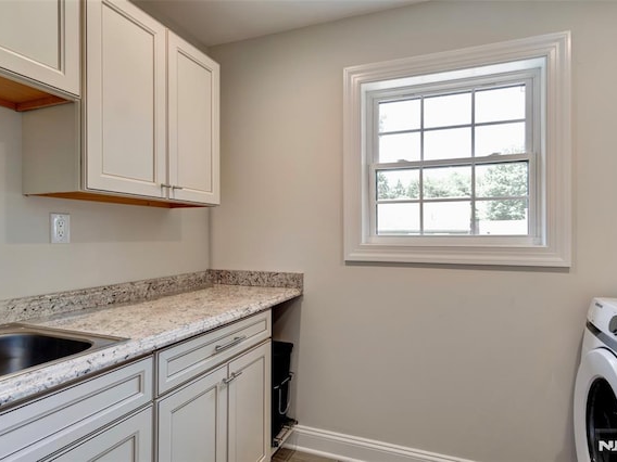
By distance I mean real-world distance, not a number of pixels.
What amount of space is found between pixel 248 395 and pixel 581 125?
1982mm

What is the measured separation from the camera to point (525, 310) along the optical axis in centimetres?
166

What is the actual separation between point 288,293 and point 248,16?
5.24 ft

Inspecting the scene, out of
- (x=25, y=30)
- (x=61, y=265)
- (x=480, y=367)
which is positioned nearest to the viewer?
(x=25, y=30)

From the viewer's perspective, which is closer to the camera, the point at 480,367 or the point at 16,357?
the point at 16,357

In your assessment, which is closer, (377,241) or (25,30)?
(25,30)

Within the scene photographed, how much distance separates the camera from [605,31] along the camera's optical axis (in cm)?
154

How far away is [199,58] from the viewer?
179 centimetres

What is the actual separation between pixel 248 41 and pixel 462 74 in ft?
4.38

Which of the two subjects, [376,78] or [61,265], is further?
[376,78]

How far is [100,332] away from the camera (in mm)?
1156

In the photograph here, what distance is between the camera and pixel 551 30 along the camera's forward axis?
161 centimetres

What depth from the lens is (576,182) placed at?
5.17 feet

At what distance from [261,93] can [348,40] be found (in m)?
0.61

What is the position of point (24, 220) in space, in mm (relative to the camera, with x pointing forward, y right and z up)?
(1356, -1082, 40)

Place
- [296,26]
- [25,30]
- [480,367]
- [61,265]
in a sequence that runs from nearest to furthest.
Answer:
[25,30] < [61,265] < [480,367] < [296,26]

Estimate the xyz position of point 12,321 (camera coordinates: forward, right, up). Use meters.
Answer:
(1.29, -1.07, -0.33)

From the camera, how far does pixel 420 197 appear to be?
6.41 ft

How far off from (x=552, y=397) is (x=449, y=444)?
0.56 m

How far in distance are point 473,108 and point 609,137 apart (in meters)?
0.62

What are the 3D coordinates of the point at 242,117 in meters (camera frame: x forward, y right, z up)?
(2.26, -0.42, 0.73)

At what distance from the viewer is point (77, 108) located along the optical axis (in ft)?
4.11

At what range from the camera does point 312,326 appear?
2076 mm
